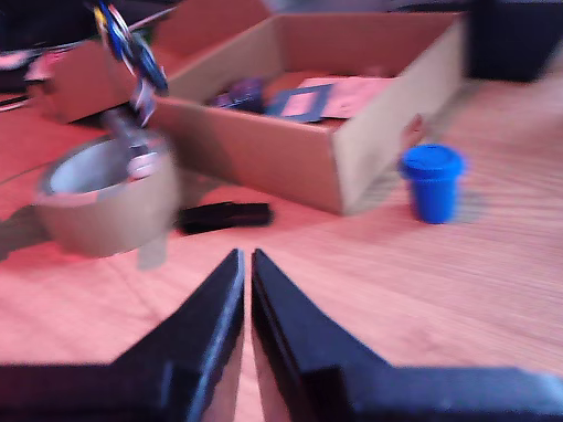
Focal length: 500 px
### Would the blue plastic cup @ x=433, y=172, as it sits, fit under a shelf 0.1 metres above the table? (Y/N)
Y

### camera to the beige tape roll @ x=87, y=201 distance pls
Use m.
approximately 0.349 metres

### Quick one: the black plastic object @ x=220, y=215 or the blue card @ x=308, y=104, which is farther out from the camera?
the blue card

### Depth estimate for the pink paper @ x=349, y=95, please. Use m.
approximately 0.485 metres

